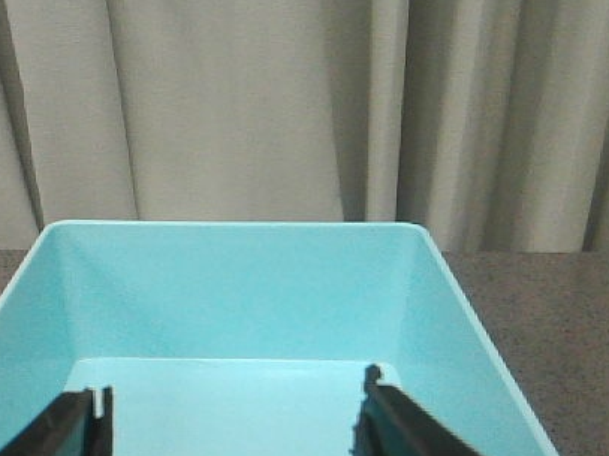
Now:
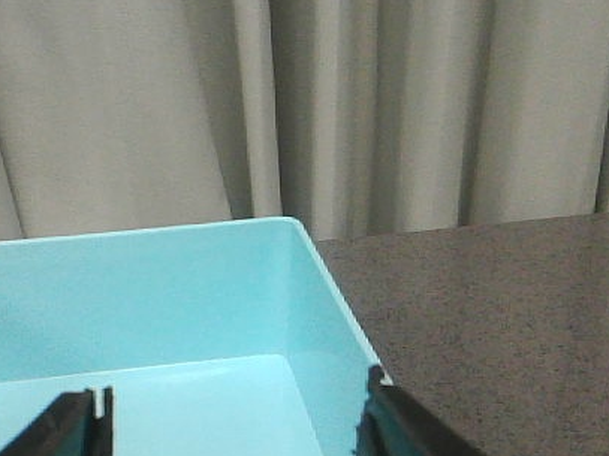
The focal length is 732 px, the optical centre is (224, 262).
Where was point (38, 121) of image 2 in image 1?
[163, 106]
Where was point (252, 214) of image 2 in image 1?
[366, 217]
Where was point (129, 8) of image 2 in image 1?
[267, 0]
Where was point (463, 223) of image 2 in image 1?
[588, 248]
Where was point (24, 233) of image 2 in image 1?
[140, 214]
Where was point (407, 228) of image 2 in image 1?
[527, 247]
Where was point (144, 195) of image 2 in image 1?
[259, 187]
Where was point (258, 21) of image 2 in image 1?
[395, 21]
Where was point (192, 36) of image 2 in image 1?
[325, 32]
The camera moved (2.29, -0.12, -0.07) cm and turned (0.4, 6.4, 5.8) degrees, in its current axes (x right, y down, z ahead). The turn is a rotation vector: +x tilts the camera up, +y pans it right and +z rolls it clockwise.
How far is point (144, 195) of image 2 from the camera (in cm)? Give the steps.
Same point in image 1: (259, 187)
Lens distortion: small
Without the rotation = (259, 187) rotated by (-0.4, -6.4, -5.8) degrees = (170, 193)
Disparity in x = 170 - 144 = 26 px
Pixels from centre = 170 - 224 = -54 px
Depth = (focal length * move right - pixels from centre * move ahead) / disparity = (732 * 2.29 - (-54) * (-0.07)) / 26 = (1676.28 - 3.78) / 26 = 1672.5 / 26 = 64.3 cm
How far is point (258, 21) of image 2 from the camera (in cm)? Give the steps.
Same point in image 1: (395, 21)
Lens distortion: small
Without the rotation = (395, 21) rotated by (-0.4, -6.4, -5.8) degrees = (286, 19)
Disparity in x = 286 - 258 = 28 px
Pixels from centre = 286 - 224 = 62 px
Depth = (focal length * move right - pixels from centre * move ahead) / disparity = (732 * 2.29 - 62 * (-0.07)) / 28 = (1676.28 - (-4.34)) / 28 = 1680.62 / 28 = 60.0 cm
